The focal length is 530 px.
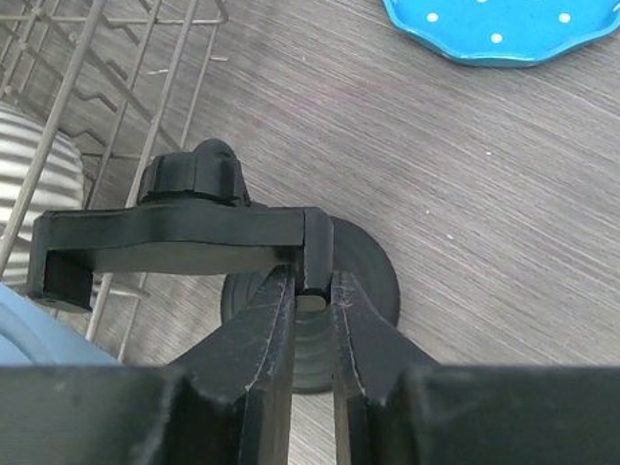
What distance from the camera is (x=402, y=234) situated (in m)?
0.339

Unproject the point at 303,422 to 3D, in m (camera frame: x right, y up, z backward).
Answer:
(-0.004, -0.113, -0.315)

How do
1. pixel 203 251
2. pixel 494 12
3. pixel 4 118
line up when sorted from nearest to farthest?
pixel 203 251 → pixel 4 118 → pixel 494 12

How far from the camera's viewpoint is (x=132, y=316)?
1.155 feet

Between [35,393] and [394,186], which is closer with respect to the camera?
[35,393]

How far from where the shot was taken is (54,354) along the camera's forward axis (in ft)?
0.388

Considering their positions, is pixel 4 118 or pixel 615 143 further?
pixel 615 143

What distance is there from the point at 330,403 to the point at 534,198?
181 millimetres

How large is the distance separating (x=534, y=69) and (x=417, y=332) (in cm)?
20.0

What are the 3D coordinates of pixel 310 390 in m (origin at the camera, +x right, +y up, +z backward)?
(0.000, -0.094, -0.316)

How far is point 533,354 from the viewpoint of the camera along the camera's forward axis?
304 millimetres

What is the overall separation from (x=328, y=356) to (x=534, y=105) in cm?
21.6

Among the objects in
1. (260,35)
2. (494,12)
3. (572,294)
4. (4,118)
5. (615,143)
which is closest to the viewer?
(4,118)

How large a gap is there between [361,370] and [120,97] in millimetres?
388

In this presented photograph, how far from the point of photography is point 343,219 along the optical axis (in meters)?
0.350

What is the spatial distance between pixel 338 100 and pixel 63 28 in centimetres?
24.6

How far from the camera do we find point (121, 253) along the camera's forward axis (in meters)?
0.134

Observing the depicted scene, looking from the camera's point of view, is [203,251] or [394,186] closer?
[203,251]

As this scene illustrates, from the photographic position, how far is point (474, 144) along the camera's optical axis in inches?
13.75

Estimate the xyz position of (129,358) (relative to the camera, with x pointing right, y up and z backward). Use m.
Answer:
(-0.117, -0.082, -0.346)

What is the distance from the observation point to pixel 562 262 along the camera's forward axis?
316 millimetres

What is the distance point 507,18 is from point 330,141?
0.153 m

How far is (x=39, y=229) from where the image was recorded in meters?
0.130
